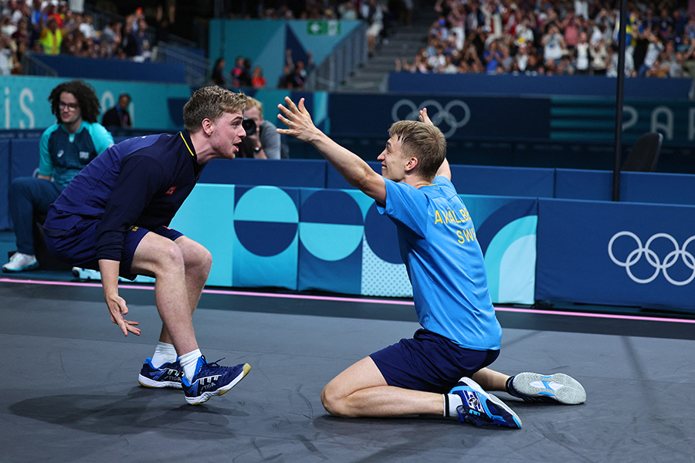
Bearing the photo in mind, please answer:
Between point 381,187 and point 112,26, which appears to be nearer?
point 381,187

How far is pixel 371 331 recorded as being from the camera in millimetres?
6004

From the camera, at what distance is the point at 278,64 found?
25141 mm

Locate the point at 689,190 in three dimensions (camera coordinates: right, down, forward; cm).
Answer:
(387, -47, 877)

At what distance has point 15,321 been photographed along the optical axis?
595 centimetres

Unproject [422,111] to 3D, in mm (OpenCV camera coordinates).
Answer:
(437, -697, 4488)

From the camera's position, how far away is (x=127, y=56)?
20.5 meters

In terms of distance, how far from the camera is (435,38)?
2141 cm

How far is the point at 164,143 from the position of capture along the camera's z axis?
4.09 metres

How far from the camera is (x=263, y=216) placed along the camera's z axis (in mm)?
7457

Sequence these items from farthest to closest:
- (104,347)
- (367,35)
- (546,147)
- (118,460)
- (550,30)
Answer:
(367,35)
(550,30)
(546,147)
(104,347)
(118,460)

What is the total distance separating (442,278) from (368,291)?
3.47m

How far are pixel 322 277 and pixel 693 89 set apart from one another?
528 inches

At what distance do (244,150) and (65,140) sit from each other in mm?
2479

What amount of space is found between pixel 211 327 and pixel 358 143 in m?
11.5

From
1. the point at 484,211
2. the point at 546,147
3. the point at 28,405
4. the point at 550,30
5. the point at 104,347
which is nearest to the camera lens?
the point at 28,405

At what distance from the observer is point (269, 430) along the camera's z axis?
150 inches

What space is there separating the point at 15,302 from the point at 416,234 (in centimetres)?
426

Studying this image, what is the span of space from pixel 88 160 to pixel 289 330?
9.84 feet

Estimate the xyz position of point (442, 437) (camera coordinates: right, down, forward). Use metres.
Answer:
(0.47, 1.01, 3.79)

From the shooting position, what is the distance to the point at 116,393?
14.3ft

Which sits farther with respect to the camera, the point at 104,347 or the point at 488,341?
the point at 104,347
